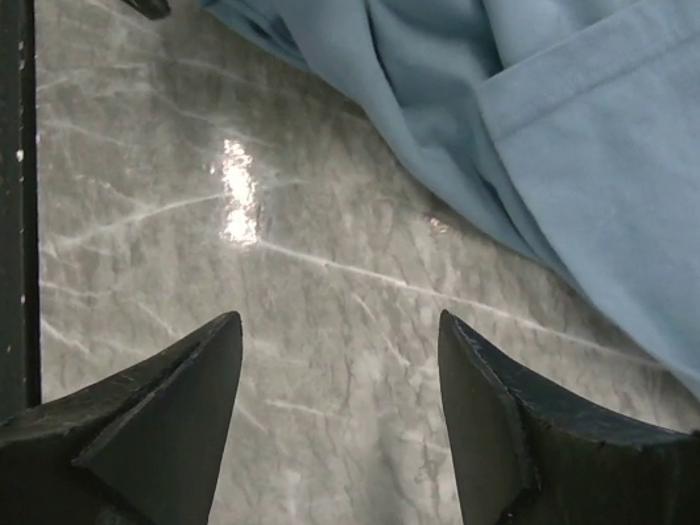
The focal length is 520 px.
Q: Let me know the depth of point column 555, row 190.
a) 15.1 cm
b) 22.6 cm
A: b) 22.6 cm
Q: Work out how far point column 605, row 81 is from point column 336, row 124.
a) 6.3 cm
b) 27.4 cm
c) 13.1 cm
d) 3.0 cm
A: c) 13.1 cm
Q: whats closer to the camera point column 107, row 230 or point column 605, row 81
a) point column 605, row 81
b) point column 107, row 230
A: a) point column 605, row 81
Q: How much is the distance from point column 124, row 63 to point column 107, row 230?
a) 5.9 cm
b) 9.4 cm
c) 3.7 cm
A: b) 9.4 cm
